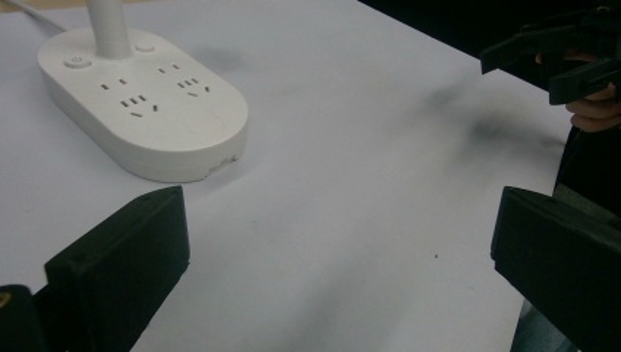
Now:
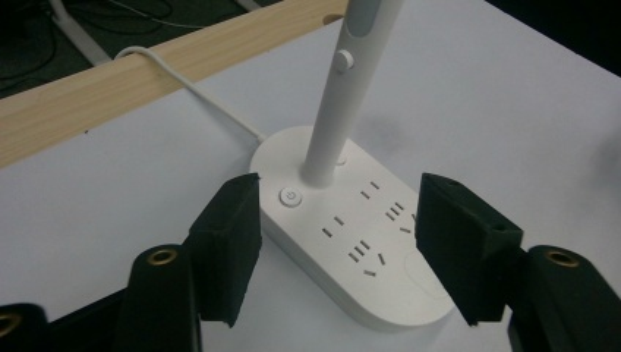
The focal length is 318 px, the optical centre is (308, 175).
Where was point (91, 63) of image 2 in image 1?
hidden
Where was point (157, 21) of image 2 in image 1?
hidden
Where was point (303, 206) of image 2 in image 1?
[88, 68]
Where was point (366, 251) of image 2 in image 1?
[141, 102]
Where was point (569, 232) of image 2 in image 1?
[389, 135]
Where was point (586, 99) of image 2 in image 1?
[433, 62]
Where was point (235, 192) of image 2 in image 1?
on the gripper
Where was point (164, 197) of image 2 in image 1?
out of view
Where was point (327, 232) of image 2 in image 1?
[104, 86]
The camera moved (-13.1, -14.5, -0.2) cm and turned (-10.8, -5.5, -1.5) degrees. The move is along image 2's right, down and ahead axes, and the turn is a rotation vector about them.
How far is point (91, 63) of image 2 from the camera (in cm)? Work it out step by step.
Match in image 1: hidden, so can't triangulate
Estimated depth ≈ 120.9 cm
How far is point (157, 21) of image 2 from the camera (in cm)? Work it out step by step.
Match in image 1: hidden, so can't triangulate
Estimated depth ≈ 141.2 cm
